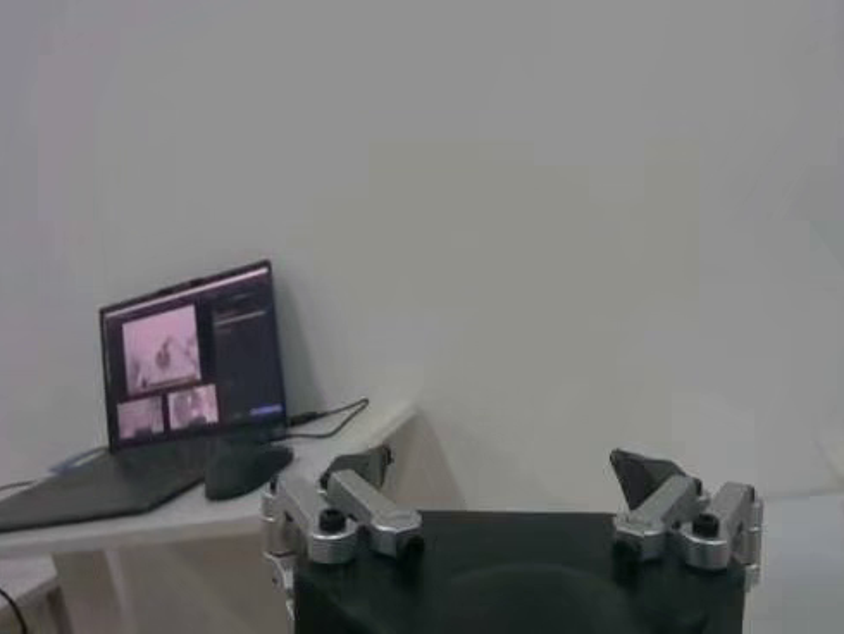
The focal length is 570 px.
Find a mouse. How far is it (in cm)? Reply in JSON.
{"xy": [243, 467], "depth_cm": 59.2}
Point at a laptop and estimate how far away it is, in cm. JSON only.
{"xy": [193, 378], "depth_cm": 89.7}
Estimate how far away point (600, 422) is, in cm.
75.9
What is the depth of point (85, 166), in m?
0.97
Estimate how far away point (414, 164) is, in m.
0.80
